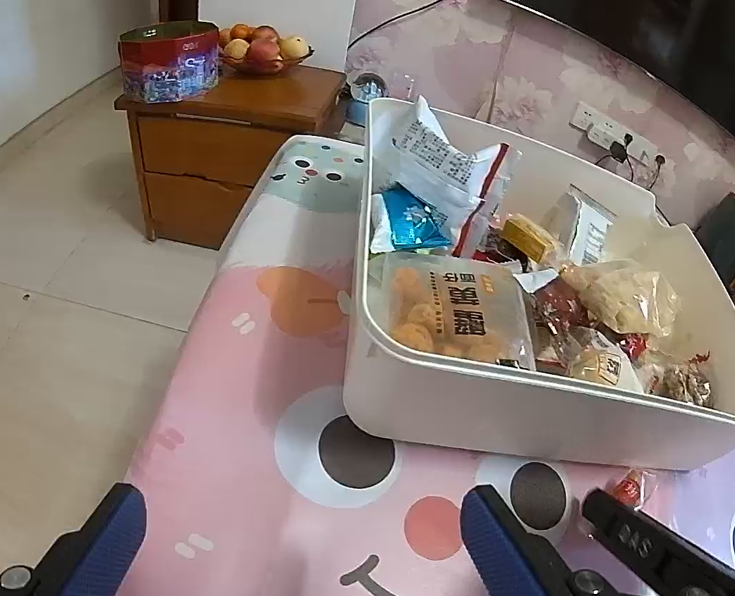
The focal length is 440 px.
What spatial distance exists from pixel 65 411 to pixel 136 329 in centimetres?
27.4

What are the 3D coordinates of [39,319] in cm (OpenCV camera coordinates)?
(-85.9, 2.2, 91.4)

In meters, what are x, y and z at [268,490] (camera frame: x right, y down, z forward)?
(-0.045, 0.088, 0.182)

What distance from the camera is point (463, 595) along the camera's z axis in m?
0.165

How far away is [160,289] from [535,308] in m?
1.033

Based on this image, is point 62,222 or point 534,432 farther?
point 62,222

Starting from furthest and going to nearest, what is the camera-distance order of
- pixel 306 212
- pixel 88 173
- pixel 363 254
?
pixel 88 173, pixel 306 212, pixel 363 254

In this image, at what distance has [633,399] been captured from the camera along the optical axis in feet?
0.537

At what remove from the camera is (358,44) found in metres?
1.179

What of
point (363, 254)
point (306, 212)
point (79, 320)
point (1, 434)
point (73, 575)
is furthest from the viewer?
point (79, 320)

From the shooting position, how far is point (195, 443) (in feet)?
0.620

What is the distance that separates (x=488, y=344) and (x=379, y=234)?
9.6 cm

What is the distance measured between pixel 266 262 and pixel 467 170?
0.144 meters

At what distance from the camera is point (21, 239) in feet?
3.604

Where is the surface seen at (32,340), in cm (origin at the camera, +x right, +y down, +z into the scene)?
(-85.0, 7.5, 86.6)

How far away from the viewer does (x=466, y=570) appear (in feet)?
0.572

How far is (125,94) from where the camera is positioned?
32.28 inches

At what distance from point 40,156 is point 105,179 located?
507 millimetres

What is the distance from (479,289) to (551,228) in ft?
0.581

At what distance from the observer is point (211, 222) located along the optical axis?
3.623 ft

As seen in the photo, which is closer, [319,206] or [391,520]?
[391,520]

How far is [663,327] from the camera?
0.970ft
